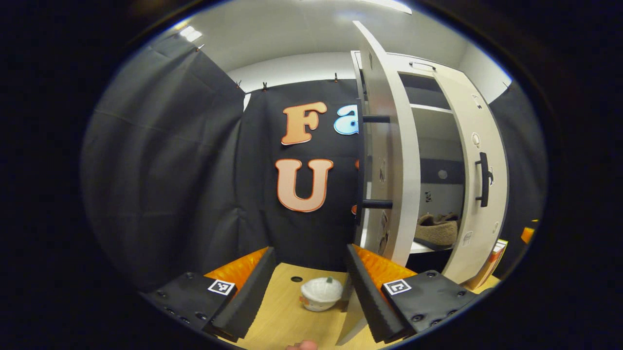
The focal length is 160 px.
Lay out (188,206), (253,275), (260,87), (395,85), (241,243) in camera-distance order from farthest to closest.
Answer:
(260,87)
(241,243)
(188,206)
(395,85)
(253,275)

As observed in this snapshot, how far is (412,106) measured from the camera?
14.72 inches

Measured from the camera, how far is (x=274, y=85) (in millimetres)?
1009

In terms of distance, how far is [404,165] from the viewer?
11.3 cm

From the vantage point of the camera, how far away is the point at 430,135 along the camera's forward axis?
52.0 cm

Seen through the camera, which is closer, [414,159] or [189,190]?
[414,159]

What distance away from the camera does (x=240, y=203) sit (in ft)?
2.537

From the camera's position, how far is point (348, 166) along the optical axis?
0.795 m

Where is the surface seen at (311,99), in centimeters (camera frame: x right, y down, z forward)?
(0.3, -57.8, 90.3)

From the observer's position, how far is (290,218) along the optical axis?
84.3 cm

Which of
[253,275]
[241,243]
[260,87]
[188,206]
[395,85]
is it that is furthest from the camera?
[260,87]

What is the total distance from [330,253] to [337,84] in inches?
48.33

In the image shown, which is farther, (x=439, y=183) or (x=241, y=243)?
(x=241, y=243)

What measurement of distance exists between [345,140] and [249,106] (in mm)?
708

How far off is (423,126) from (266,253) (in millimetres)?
670

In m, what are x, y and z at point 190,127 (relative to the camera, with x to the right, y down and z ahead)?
(-0.523, -0.247, 0.485)

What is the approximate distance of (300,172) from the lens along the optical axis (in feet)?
2.761

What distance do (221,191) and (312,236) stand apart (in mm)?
554

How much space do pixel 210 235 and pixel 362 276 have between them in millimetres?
742

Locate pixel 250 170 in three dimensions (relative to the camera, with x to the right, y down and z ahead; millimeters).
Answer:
(-343, -43, 829)

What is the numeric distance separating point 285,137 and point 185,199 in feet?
2.145

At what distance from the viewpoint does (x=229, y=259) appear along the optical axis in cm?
63.2
